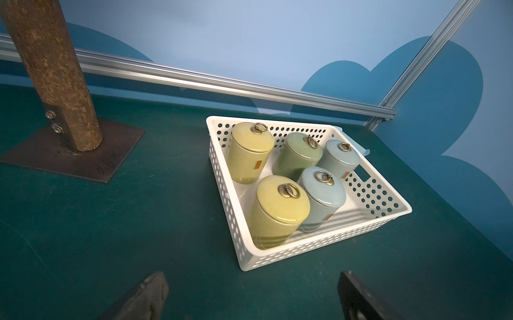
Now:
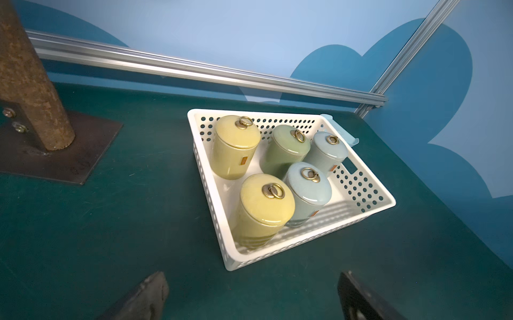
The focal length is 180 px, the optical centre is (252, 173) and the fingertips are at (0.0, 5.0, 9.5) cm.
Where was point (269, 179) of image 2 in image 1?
[284, 180]
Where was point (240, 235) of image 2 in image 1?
[254, 236]
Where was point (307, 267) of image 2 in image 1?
[322, 272]
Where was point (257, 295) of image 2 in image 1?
[272, 297]
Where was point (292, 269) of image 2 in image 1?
[307, 273]
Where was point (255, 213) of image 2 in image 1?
[271, 211]
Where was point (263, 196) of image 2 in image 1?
[279, 195]
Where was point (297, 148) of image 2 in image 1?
[310, 154]
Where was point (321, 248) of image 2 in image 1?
[336, 253]
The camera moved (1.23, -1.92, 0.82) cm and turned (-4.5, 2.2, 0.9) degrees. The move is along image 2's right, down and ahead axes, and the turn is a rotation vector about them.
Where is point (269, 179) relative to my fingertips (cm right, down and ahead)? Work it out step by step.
Match in image 1: (284, 180)
Lens distortion: small
Without the rotation = (284, 180) rotated by (4.5, -2.2, -0.9) degrees = (277, 165)
Disparity in y = 165 - 179 = -14 px
Pixels from centre = 165 - 173 = -8 px
Depth = (focal length * move down - pixels from centre * move ahead) / disparity = (180 * (-1.92) - (-8) * 0.82) / (-14) = (-345.6 - (-6.56)) / (-14) = -339.04 / (-14) = 24.2 cm
Right of the camera = (x - centre x) * depth / focal length = (269 - 252) * 24.2 / 180 = 2.3 cm
Down from the camera = (y - centre y) * depth / focal length = (179 - 173) * 24.2 / 180 = 0.8 cm
Offset = (right, down, depth) - fingertips = (2.3, 0.8, 24.2) - (0.0, 5.0, 9.5) = (2.3, -4.2, 14.7) cm
If I closed now, would that point be between the fingertips? no
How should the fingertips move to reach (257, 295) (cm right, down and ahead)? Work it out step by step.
Match in image 1: (272, 297)
Lens distortion: small
Without the rotation = (272, 297) rotated by (4.5, -2.2, -0.9) degrees = (266, 277)
Disparity in y = 277 - 295 = -18 px
Pixels from centre = 277 - 173 = 104 px
Depth = (focal length * move down - pixels from centre * move ahead) / disparity = (180 * (-1.92) - 104 * 0.82) / (-18) = (-345.6 - 85.28) / (-18) = -430.88 / (-18) = 23.9 cm
Right of the camera ≈ 0.7 cm
Down from the camera ≈ 15.2 cm
Offset = (right, down, depth) - fingertips = (0.7, 15.2, 23.9) - (0.0, 5.0, 9.5) = (0.7, 10.2, 14.4) cm
If I closed now, would that point be between the fingertips? no
